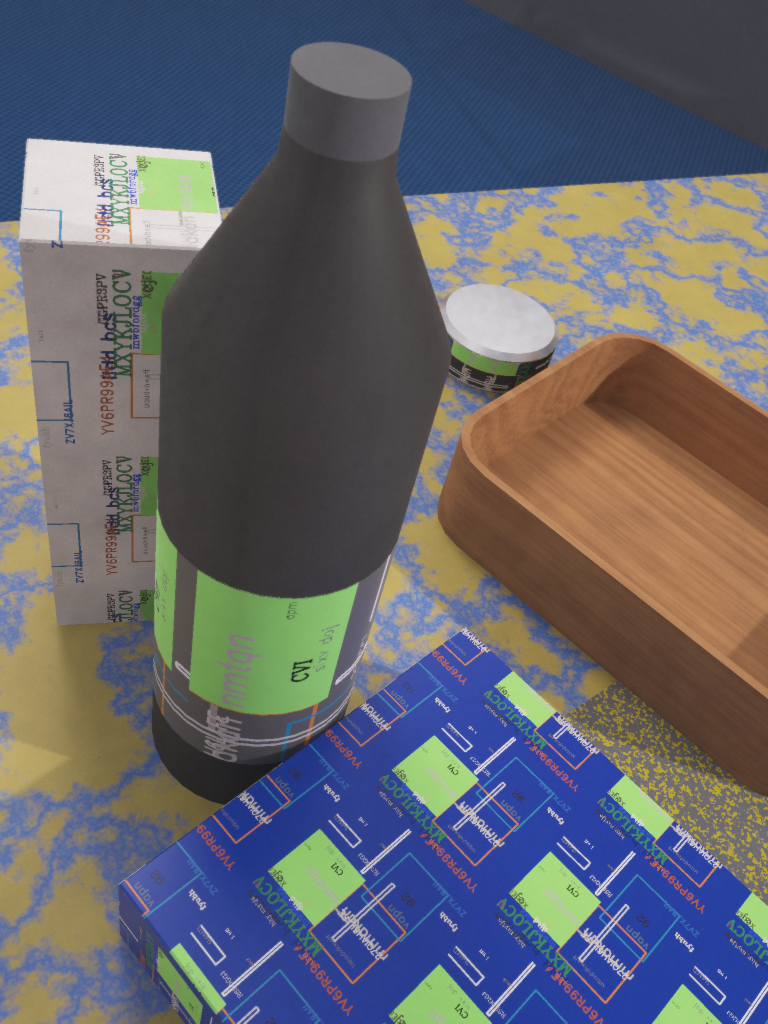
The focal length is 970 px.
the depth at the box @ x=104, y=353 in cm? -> around 36.0 cm
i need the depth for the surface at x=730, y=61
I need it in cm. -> around 264.9 cm
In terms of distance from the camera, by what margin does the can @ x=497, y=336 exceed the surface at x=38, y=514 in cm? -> around 12.8 cm
